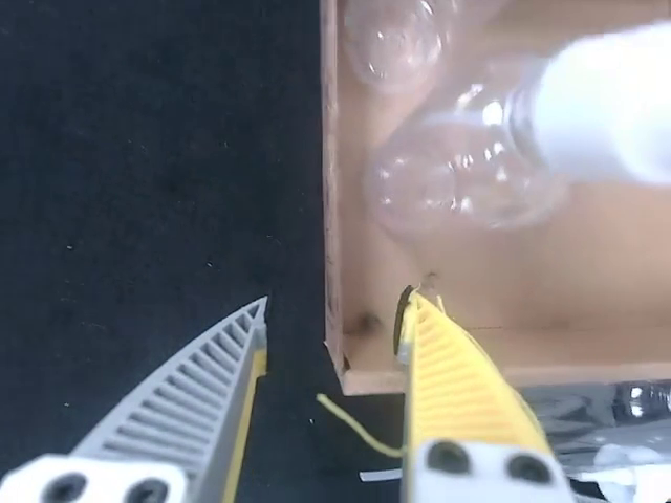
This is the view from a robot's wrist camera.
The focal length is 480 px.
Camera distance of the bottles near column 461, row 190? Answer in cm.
19.4 cm
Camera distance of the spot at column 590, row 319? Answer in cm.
19.1 cm
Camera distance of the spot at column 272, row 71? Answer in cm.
19.5 cm
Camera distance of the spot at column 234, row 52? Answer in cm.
19.4 cm
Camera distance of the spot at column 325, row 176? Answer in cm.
19.0 cm
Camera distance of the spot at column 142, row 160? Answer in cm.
19.0 cm
